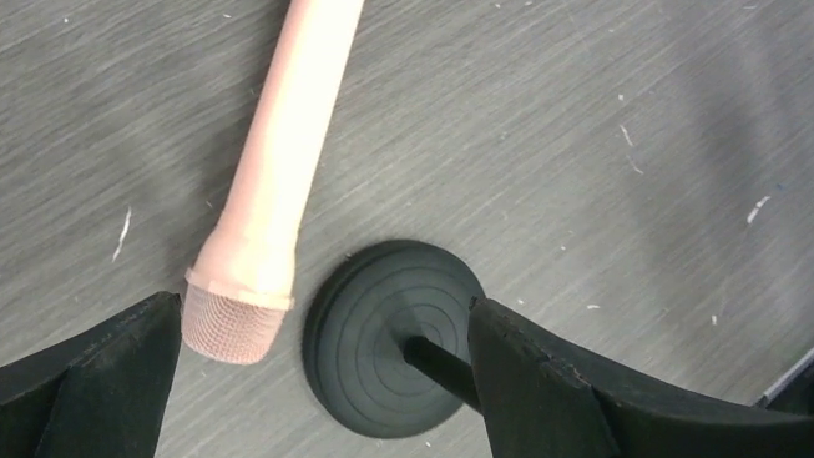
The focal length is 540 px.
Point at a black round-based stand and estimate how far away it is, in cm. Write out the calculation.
Location: (403, 287)
Edge pixels: (369, 436), (407, 241)
Apparent size = sqrt((407 - 369)^2 + (436 - 241)^2) = 199 px
Real size: about 10.8 cm
Depth = focal length * real size / apparent size = 540 * 10.8 / 199 = 29.3 cm
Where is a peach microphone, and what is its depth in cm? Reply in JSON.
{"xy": [241, 275], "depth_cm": 22.5}
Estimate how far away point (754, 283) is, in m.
0.417
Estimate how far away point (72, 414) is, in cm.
8.6
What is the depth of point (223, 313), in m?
0.225
